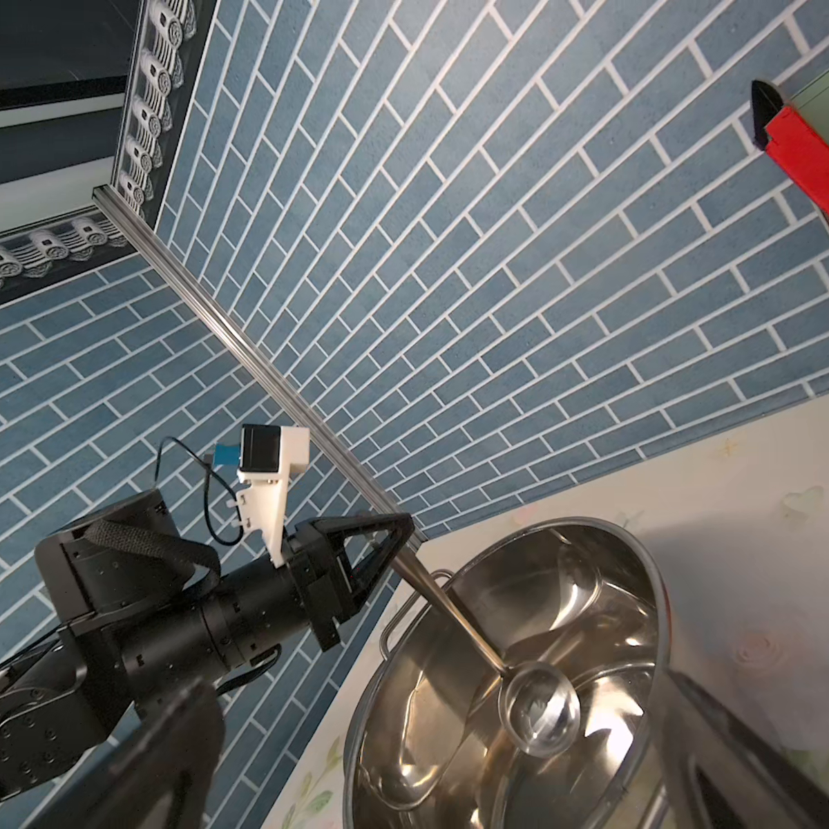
How far forward along the approach axis does the steel pot at (560, 591) sit relative to the gripper's fingertips in inches?

10.2

Left or right: where is the steel pot at (560, 591) relative to the jaws?

right

